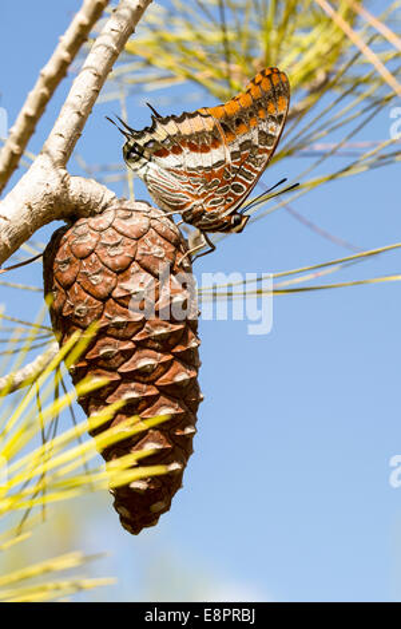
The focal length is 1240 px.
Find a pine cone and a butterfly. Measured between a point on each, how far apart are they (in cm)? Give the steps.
Pine cone: at (130, 337), depth ≈ 33.8 cm
Butterfly: at (211, 154), depth ≈ 36.7 cm
Offset across the image ≈ 5.8 cm
Depth offset = 36.7 - 33.8 = 2.9 cm
Distance = √(offset across the image² + depth offset²) = √(5.8² + 2.9²) = 6.5 cm
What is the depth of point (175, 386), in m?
0.341
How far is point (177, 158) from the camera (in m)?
0.368
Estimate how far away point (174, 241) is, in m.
0.351
